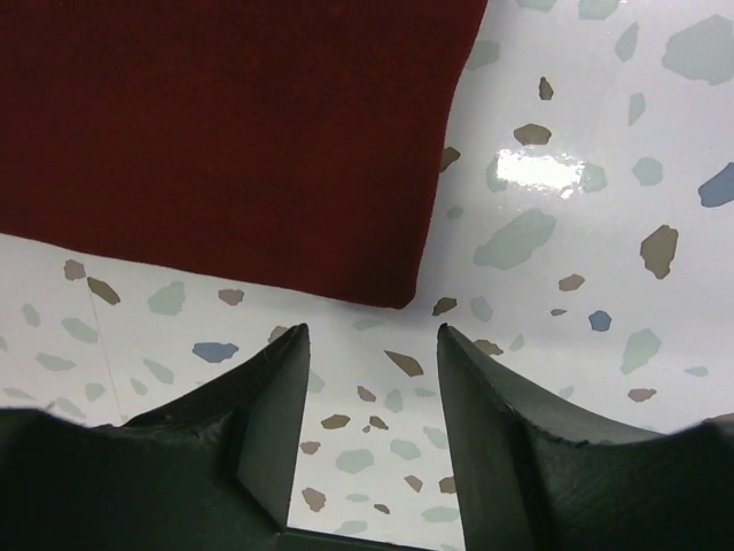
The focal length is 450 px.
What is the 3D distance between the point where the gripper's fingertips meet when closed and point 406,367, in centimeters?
3.8

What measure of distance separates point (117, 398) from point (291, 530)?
0.121 metres

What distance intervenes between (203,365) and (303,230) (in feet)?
0.272

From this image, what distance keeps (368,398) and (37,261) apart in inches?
5.49

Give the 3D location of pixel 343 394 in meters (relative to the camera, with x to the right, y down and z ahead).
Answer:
(-0.014, 0.047, 0.192)

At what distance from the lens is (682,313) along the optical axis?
0.157 m

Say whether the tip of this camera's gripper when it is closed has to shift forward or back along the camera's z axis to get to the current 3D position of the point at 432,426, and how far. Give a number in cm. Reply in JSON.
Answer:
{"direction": "forward", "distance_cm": 4.8}

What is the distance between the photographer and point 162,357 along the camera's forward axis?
190 mm

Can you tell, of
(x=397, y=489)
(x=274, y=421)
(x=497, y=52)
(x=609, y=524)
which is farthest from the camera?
(x=397, y=489)

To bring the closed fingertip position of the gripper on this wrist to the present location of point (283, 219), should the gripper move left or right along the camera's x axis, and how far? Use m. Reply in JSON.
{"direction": "left", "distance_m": 0.029}

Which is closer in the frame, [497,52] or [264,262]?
[497,52]

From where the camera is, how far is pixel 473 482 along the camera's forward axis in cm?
9.6

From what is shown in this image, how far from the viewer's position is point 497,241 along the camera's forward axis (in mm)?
148

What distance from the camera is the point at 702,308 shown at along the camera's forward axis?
0.507 ft

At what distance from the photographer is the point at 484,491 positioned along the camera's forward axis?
0.281 ft

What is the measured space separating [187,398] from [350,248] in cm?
7.7

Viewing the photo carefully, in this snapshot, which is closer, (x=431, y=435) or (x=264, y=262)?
(x=264, y=262)

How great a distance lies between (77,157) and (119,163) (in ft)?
0.045

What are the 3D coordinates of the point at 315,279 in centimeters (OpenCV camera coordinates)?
(-2.1, -0.1, 15.9)

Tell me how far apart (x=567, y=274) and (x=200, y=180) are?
124 mm

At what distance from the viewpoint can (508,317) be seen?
164mm

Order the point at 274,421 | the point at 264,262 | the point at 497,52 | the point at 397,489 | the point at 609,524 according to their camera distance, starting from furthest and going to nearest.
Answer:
the point at 397,489, the point at 264,262, the point at 497,52, the point at 274,421, the point at 609,524

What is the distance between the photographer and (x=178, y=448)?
52 millimetres

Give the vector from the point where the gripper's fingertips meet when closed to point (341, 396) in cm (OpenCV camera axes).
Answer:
(-1.4, 3.1, 4.3)

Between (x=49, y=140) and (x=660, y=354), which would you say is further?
(x=660, y=354)

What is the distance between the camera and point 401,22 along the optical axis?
113 mm

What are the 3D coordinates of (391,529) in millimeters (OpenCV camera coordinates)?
(8, 134, 243)
